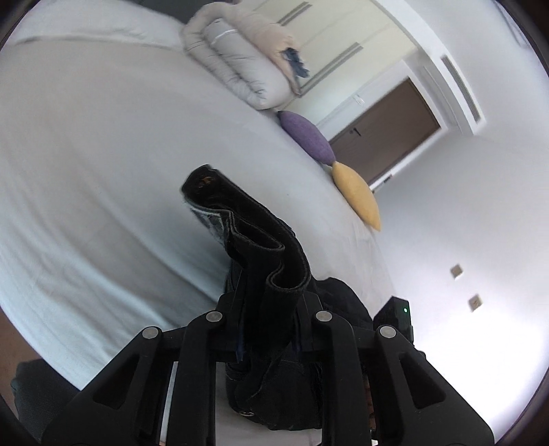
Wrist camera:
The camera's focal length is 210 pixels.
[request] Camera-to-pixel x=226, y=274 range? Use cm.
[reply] 28.9 cm
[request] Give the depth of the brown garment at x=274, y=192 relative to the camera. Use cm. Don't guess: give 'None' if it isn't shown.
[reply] None
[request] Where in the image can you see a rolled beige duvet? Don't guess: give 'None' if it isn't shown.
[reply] x=240, y=61
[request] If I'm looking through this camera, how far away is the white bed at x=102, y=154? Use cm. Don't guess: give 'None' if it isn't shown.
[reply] 23.1 cm
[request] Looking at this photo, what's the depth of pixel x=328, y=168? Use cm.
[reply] 122.2 cm
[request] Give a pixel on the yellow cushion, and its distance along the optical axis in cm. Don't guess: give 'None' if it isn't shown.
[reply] x=357, y=195, 110.6 cm
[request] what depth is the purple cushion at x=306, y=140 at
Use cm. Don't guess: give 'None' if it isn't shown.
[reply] 110.8 cm
